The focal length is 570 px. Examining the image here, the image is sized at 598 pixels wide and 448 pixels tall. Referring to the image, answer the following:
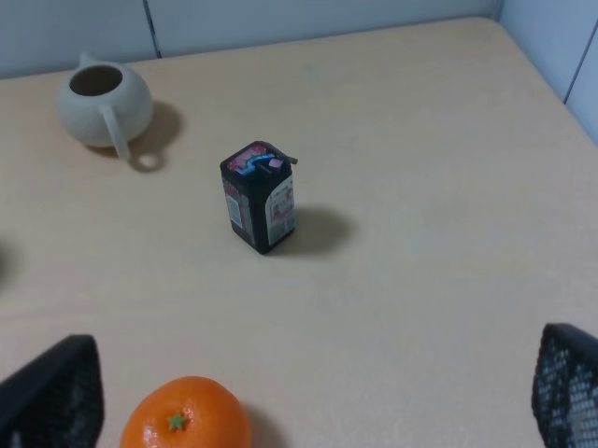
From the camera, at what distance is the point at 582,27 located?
544 mm

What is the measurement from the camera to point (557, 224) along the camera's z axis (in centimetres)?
47.6

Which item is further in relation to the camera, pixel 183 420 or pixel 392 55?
pixel 392 55

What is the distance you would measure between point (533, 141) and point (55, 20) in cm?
50.3

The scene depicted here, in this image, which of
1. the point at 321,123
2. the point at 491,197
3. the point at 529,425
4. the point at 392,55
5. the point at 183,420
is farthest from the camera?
the point at 392,55

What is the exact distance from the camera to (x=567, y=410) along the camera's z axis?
0.101m

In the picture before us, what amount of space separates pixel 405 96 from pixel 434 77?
0.046 m

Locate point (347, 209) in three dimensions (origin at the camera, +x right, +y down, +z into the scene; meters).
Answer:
(0.040, -0.013, 0.497)

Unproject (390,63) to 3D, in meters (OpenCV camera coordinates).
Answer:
(0.099, -0.179, 0.633)

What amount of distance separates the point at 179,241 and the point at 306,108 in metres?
0.203

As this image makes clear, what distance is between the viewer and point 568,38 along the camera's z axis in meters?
0.567

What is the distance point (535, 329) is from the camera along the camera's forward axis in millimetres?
413

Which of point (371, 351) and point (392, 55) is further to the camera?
point (392, 55)

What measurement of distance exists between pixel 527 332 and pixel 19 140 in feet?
1.635

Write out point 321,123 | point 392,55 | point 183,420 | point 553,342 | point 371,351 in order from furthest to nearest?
point 392,55 > point 321,123 > point 371,351 > point 183,420 > point 553,342

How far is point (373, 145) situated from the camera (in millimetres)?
548

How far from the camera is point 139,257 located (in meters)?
0.472

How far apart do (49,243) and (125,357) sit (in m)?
0.138

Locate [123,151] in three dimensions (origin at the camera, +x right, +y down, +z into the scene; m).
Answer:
(-0.160, -0.066, 0.518)

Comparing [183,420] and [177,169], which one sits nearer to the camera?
[183,420]

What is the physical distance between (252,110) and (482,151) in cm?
23.2

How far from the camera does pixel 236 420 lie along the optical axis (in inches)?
13.39

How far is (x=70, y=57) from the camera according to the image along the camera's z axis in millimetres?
641
